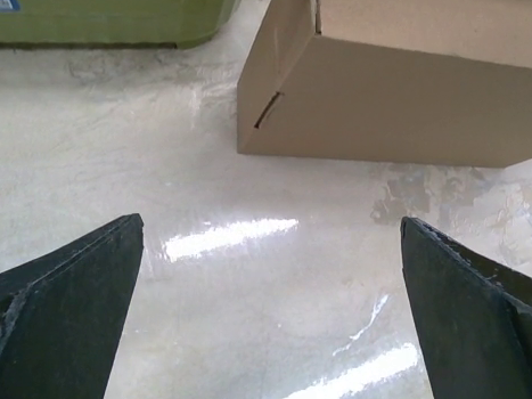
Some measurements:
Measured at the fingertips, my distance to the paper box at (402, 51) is 105mm.
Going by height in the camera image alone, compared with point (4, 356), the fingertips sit higher.
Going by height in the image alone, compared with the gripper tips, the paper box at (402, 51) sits higher.
